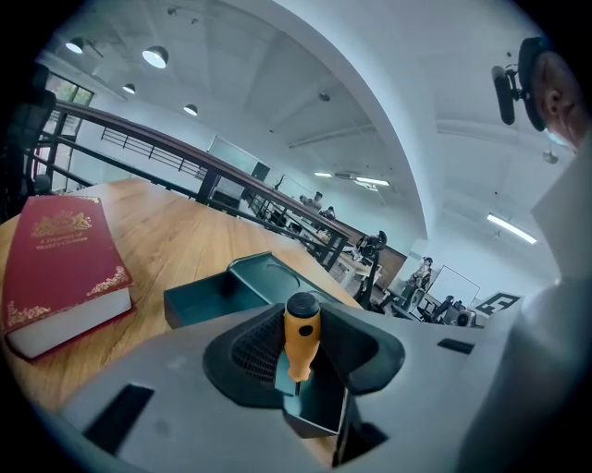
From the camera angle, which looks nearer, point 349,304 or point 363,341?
point 363,341

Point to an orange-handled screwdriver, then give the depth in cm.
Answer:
[302, 333], 9.5 cm

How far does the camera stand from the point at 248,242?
52.5 cm

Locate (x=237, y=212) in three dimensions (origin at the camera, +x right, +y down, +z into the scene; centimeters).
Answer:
(-38.7, -14.6, 83.3)

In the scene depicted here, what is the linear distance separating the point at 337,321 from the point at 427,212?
365.2cm

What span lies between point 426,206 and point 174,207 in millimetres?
3605

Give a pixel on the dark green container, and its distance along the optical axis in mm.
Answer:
(215, 292), 213 mm

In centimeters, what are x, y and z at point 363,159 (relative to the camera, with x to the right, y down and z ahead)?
(202.3, -239.5, 382.0)

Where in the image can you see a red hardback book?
(56, 260)

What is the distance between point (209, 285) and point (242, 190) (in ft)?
19.82

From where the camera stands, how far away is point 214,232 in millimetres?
440

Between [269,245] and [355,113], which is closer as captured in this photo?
[269,245]

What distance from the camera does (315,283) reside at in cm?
51.3

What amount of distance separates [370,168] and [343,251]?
3.71 metres

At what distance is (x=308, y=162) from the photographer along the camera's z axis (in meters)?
5.84

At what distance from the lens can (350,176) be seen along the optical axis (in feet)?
15.25

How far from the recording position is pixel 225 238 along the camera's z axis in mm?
444

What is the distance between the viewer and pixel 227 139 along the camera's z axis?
420.9cm

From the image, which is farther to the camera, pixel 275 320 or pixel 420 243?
pixel 420 243

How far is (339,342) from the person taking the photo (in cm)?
7.9
